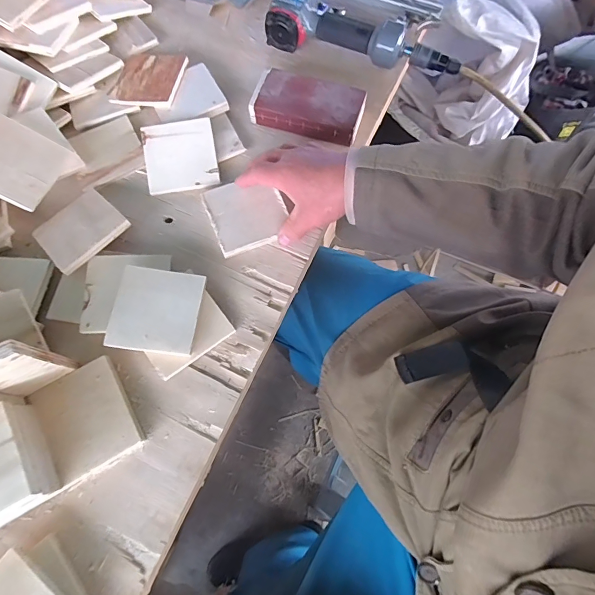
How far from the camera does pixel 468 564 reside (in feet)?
0.767

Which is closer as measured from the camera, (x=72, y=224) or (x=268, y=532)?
(x=72, y=224)

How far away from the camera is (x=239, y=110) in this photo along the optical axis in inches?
21.65

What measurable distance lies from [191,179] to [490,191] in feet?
1.160

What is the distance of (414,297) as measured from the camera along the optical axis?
50.5cm

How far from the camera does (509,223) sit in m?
0.347

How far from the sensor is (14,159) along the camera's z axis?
1.522 feet

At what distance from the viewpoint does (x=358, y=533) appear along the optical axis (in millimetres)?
466

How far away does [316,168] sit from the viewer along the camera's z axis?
40.2 cm

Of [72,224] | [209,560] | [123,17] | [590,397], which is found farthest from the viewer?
[209,560]

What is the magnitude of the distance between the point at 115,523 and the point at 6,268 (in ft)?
1.051

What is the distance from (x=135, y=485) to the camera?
394 millimetres

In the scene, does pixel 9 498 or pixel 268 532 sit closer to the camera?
pixel 9 498

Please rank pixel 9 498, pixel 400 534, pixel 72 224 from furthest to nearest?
pixel 72 224
pixel 400 534
pixel 9 498

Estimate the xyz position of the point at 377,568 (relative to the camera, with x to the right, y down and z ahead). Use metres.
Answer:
(0.090, 0.306, 0.430)

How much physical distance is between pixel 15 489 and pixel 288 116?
503mm

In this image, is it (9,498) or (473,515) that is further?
(9,498)

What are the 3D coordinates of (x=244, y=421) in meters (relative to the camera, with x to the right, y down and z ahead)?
(-0.140, 0.331, 1.016)

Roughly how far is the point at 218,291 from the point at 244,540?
0.755 meters

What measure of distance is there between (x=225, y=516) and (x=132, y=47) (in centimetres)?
99.7

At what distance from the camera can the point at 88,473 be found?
390 millimetres

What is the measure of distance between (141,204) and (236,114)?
189 millimetres

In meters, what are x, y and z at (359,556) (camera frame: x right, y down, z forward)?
(0.072, 0.303, 0.447)
